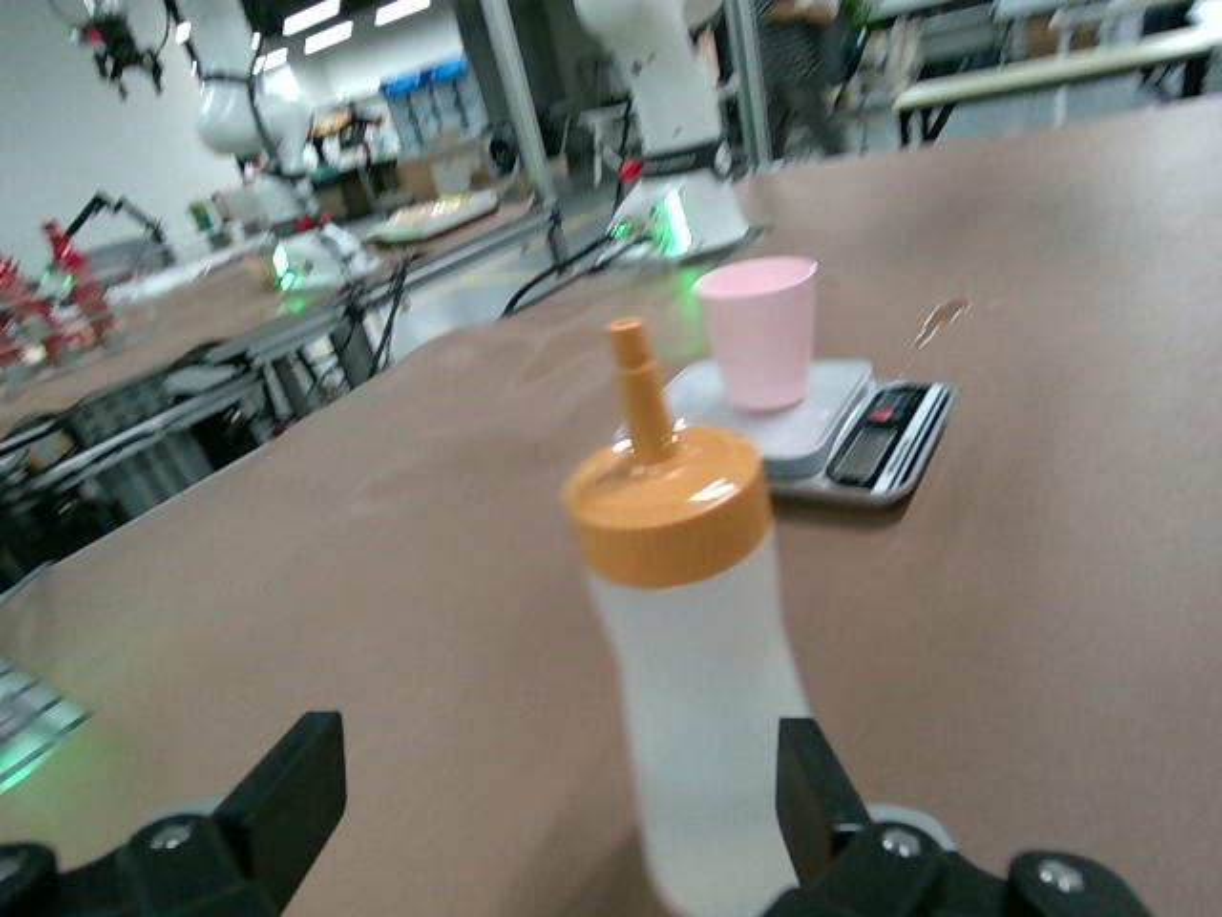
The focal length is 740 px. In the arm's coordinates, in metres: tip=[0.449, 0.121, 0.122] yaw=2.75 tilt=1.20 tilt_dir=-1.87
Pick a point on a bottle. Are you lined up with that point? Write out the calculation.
Bottle: at (697, 669)
Spot straight below the gripper: below the picture
Error right in the picture ≈ 0.030 m
Error up in the picture ≈ 0.027 m
Picture right, in the arm's axes = (cos(yaw), sin(yaw)) = (cos(2.75), sin(2.75)) = (-0.924, 0.382)
Picture up, in the arm's axes = (-sin(yaw), cos(yaw)) = (-0.382, -0.924)
Move = error right * picture right + error up * picture up = 0.030 * (-0.924, 0.382) + 0.027 * (-0.382, -0.924) = (-0.038, -0.013) m
New position = tip + move = (0.449, 0.121) + (-0.038, -0.013) = (0.411, 0.108) m
Length of the move = sqrt((-0.038)^2 + (-0.013)^2) = 0.040 m
Lined up (within 0.02 m)? 0.040 >= 0.02, so no
